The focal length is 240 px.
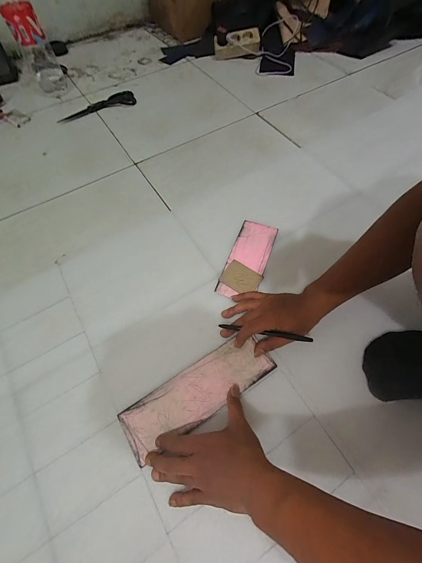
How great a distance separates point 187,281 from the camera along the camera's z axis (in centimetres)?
48.3

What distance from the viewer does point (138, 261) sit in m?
0.508

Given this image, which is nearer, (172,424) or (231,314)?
(172,424)

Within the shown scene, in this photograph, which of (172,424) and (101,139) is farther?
(101,139)

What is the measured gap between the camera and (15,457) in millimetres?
355

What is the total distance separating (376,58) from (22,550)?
1486 mm

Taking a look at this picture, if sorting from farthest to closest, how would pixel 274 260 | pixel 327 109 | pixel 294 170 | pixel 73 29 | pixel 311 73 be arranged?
1. pixel 73 29
2. pixel 311 73
3. pixel 327 109
4. pixel 294 170
5. pixel 274 260

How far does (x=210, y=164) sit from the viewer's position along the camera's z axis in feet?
2.052

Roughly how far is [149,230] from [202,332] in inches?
10.11

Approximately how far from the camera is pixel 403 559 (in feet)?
0.565

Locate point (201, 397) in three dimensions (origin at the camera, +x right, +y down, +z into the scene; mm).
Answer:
(-15, 183, 386)

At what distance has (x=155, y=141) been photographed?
0.672 metres

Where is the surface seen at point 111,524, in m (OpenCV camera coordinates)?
(-0.130, 0.318, 0.319)

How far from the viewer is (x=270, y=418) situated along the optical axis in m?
0.372

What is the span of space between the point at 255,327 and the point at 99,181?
50.9 centimetres

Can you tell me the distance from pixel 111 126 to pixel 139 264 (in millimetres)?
480

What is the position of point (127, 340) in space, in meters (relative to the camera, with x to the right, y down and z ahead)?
(-0.148, 0.104, 0.432)

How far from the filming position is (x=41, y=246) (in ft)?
1.712

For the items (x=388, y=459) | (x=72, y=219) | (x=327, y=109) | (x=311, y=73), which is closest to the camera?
(x=388, y=459)

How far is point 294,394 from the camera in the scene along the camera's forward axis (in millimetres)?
385

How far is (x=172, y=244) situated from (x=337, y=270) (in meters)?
0.320

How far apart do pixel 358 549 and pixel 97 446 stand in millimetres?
330
